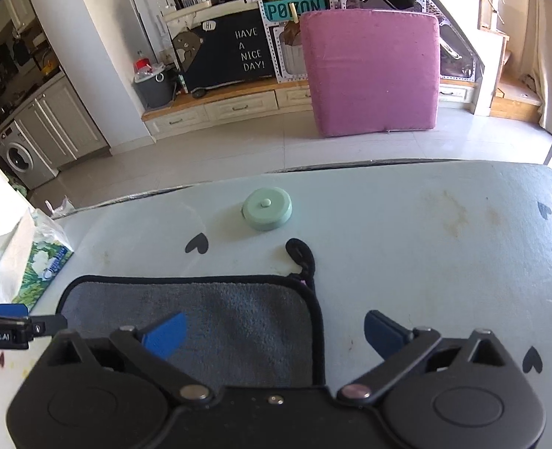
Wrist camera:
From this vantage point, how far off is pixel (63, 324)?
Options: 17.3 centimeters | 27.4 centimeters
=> 17.3 centimeters
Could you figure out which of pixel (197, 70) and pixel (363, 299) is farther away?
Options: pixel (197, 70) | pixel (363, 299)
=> pixel (197, 70)
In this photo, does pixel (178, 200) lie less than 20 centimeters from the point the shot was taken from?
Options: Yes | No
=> No
